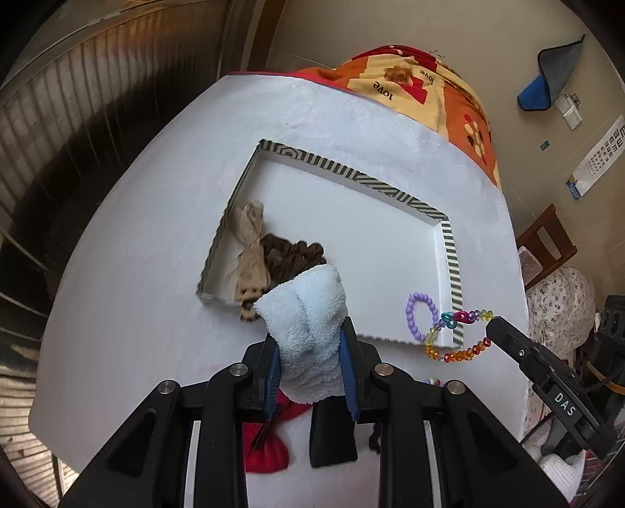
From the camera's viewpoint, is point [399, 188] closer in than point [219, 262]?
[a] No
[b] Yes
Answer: [a]
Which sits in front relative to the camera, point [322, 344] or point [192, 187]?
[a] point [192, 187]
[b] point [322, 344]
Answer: [b]
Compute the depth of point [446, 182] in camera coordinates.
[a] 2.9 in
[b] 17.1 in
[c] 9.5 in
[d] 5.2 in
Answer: [b]
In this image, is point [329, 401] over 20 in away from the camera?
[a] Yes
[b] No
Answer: [b]
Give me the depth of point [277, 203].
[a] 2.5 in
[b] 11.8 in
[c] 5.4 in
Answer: [b]
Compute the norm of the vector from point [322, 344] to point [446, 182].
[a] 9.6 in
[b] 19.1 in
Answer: [b]
